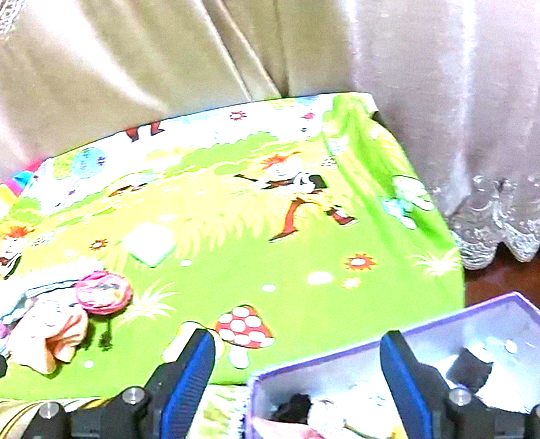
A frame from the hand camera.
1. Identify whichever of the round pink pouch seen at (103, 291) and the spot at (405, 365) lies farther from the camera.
Comparing the round pink pouch seen at (103, 291) with the spot at (405, 365), the object at greater depth is the round pink pouch seen at (103, 291).
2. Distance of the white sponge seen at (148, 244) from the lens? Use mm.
The camera's distance to the white sponge seen at (148, 244) comes out to 396 mm.
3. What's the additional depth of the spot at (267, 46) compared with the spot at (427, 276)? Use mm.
The spot at (267, 46) is more remote from the camera than the spot at (427, 276) by 321 mm.
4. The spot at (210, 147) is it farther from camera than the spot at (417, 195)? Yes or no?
yes
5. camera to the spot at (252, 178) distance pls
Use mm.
The spot at (252, 178) is at a depth of 543 mm.
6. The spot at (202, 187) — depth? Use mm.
The spot at (202, 187) sits 549 mm from the camera.
